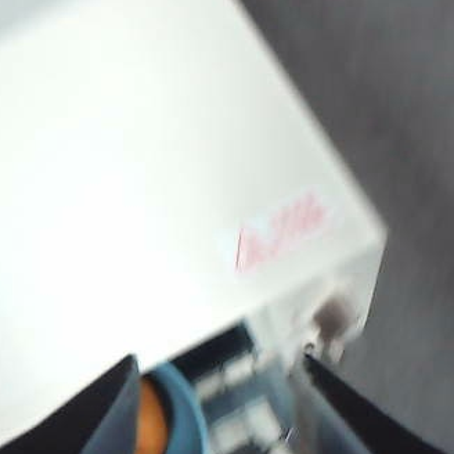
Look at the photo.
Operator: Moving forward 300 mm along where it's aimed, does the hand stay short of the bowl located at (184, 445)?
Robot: No
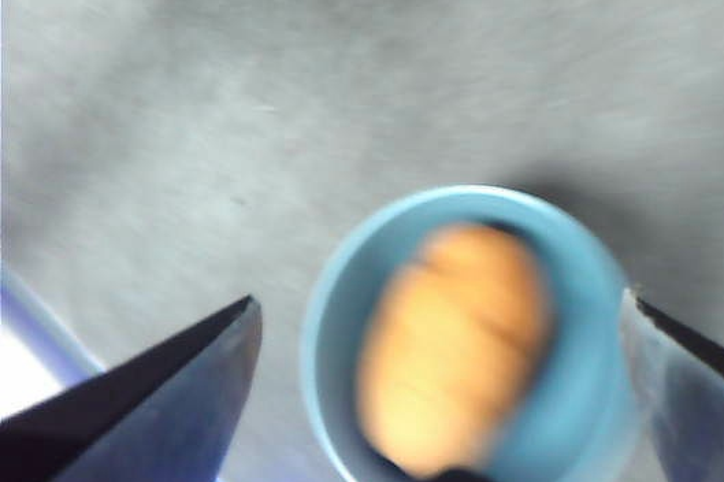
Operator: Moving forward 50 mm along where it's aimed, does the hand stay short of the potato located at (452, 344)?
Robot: Yes
